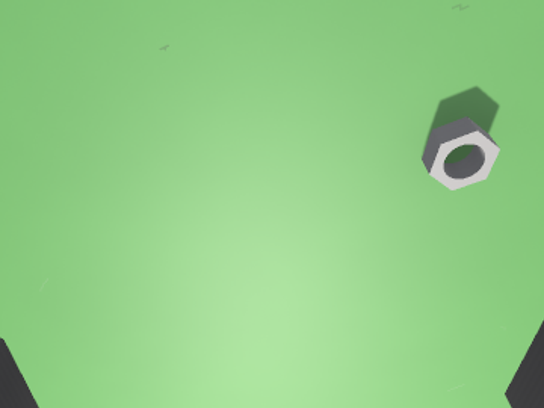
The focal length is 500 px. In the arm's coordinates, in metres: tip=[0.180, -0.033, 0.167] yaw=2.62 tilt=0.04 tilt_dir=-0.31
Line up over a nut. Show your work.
Nut: at (467, 165)
Going straight down, the gripper lands at: (263, 154)
Gap right in the picture ≈ 0.069 m
Gap up in the picture ≈ -0.003 m
Picture right, in the arm's axes = (cos(yaw), sin(yaw)) = (cos(2.62), sin(2.62)) = (-0.867, 0.498)
Picture up, in the arm's axes = (-sin(yaw), cos(yaw)) = (-0.498, -0.867)
Move = gap right · picture right + gap up · picture up = 0.069 · (-0.867, 0.498) + (-0.003) · (-0.498, -0.867) = (-0.058, 0.037) m
New position = tip + move = (0.180, -0.033) + (-0.058, 0.037) = (0.122, 0.004) m
Distance to move = √((-0.058)² + 0.037²) = 0.069 m
Already lined up (within 0.02 m)? 0.069 ≥ 0.02, so no
